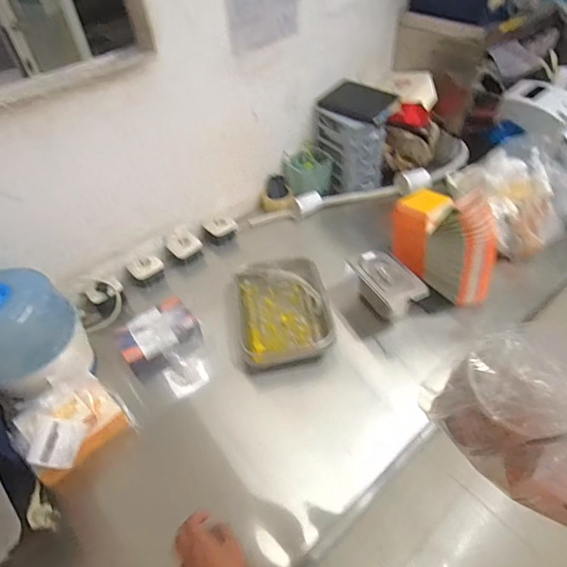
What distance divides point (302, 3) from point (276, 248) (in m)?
0.649

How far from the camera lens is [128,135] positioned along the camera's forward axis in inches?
37.69

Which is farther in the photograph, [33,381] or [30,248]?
[30,248]

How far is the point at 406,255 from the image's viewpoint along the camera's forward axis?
3.527 feet

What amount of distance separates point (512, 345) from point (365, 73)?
1.234 m

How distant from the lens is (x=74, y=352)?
0.855 metres

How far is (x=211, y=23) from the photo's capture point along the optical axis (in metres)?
0.945

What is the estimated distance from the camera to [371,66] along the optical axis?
1.355 meters

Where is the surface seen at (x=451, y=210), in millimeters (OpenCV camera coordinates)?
(368, -160, 912)

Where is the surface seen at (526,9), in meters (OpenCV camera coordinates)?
(0.692, -0.780, 1.183)

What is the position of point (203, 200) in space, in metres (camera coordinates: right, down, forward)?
(-0.226, -0.236, 1.178)

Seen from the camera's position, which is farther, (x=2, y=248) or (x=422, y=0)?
(x=422, y=0)

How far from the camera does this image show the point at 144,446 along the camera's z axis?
3.200 feet

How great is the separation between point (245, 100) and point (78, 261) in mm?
602

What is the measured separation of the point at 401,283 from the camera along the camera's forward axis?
0.955 m

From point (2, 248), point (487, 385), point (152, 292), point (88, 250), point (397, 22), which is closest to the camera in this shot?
point (487, 385)

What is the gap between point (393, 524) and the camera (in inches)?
55.22

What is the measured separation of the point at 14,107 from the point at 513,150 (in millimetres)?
1190

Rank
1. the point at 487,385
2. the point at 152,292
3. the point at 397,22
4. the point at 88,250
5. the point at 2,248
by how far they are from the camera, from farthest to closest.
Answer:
1. the point at 397,22
2. the point at 152,292
3. the point at 88,250
4. the point at 2,248
5. the point at 487,385

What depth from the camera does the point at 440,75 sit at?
131.1 cm

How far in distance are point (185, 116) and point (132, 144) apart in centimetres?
14.7

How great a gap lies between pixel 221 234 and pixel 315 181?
13.98 inches

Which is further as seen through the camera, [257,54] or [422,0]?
[422,0]
